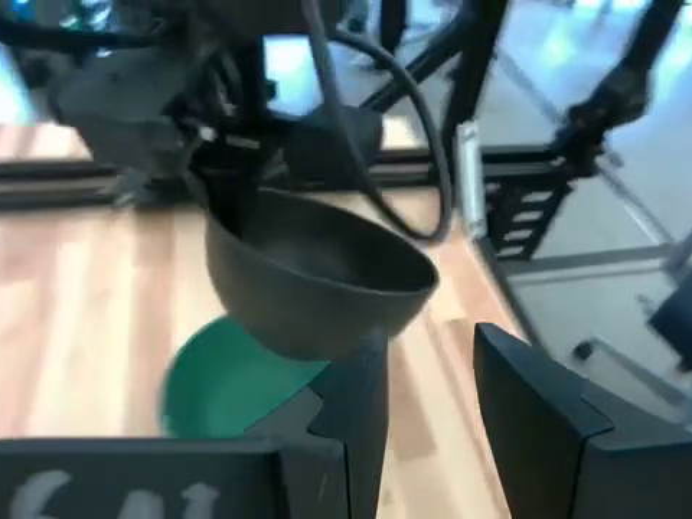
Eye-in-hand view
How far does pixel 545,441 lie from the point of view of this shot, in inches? About 2.6in.
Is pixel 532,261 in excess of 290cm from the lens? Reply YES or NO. NO.
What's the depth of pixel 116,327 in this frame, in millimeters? About 474mm.
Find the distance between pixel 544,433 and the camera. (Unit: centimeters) About 6.7cm.
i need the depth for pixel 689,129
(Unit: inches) About 110.4in.
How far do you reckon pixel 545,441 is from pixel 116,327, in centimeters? About 48.2cm.
